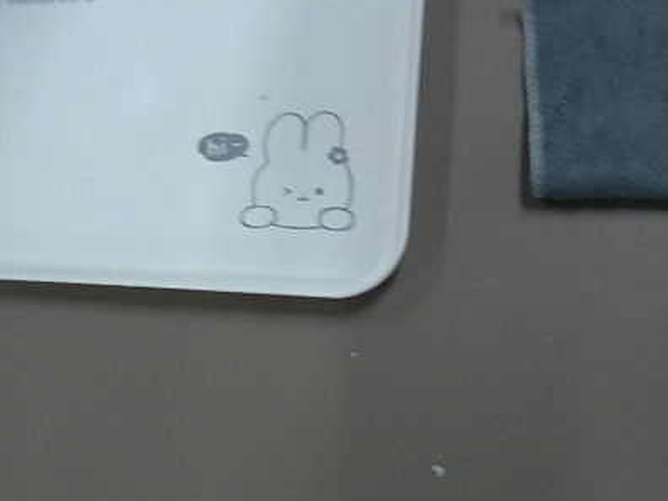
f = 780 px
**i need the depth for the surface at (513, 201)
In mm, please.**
372 millimeters

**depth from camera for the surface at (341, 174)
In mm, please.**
395 millimeters

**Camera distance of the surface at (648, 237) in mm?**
353 millimeters

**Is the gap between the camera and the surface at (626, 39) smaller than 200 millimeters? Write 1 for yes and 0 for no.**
0

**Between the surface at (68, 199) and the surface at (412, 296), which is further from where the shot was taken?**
The surface at (68, 199)

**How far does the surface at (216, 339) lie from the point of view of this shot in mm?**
392 millimeters

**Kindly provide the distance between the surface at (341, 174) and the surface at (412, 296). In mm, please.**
73 millimeters

